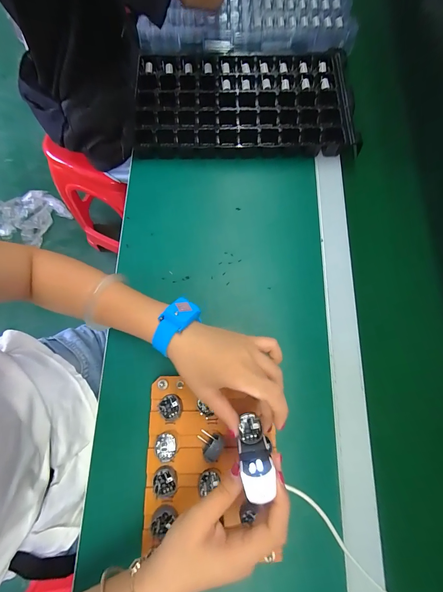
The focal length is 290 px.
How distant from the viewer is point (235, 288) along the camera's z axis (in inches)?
16.06

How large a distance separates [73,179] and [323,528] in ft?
3.00

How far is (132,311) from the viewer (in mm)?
310

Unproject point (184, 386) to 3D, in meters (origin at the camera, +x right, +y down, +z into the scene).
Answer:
(-0.046, 0.112, 0.357)

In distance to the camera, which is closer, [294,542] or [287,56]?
[294,542]

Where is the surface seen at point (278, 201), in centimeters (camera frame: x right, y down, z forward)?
(8.7, -14.3, 43.8)

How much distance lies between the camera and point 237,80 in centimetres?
48.1

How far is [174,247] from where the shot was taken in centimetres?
42.6

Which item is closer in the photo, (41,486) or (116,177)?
(41,486)

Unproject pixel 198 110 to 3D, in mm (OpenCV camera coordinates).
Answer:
(-38, -299, 465)

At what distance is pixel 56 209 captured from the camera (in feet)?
3.88

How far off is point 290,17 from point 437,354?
0.79 metres

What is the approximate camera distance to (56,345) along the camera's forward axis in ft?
1.46

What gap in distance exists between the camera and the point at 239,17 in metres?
0.50

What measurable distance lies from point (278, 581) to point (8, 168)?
1.62 metres

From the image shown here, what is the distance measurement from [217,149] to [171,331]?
0.31 meters

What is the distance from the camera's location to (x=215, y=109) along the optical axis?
0.46 m

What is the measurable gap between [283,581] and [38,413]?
1.074 feet

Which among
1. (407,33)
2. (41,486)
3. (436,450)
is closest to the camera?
(41,486)

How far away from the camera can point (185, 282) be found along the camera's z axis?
1.353 feet

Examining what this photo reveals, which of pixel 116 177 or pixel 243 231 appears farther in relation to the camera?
pixel 116 177

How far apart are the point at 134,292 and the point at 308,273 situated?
9.55 inches

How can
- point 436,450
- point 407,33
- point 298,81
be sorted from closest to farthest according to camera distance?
point 298,81, point 436,450, point 407,33
